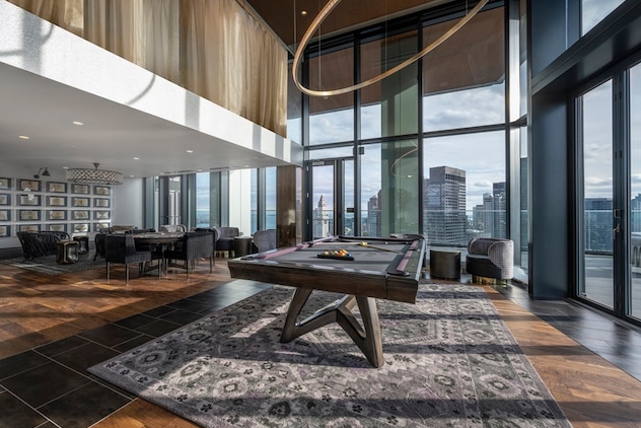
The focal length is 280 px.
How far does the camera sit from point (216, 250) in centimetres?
755

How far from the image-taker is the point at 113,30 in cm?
334

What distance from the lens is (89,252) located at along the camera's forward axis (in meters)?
8.35

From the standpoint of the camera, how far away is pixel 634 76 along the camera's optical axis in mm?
3073

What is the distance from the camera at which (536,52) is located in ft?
13.3

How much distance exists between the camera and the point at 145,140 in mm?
4803

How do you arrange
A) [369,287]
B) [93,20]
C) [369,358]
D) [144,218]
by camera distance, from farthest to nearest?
[144,218] > [93,20] > [369,358] > [369,287]

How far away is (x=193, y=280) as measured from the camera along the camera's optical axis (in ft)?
16.6

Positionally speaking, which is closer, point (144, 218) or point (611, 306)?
point (611, 306)

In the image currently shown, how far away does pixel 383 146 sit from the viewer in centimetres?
666

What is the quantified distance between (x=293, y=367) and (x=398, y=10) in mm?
6870

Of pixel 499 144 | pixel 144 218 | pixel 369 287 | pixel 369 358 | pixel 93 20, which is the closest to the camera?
pixel 369 287

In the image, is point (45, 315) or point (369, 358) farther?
point (45, 315)

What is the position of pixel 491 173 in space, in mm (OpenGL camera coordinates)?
(3523, 827, -5754)

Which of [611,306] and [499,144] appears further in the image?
[499,144]

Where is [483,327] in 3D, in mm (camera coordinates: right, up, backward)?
(1757, -1220, -3015)

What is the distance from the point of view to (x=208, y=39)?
481 centimetres

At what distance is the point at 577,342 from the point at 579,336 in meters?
0.20

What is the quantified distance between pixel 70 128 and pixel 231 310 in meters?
3.61

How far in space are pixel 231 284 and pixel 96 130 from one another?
3.15 m

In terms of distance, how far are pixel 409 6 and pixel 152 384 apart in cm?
732

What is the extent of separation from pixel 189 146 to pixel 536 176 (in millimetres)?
5753

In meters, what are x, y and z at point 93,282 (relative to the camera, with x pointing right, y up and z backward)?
(-3.98, -1.20, -4.87)
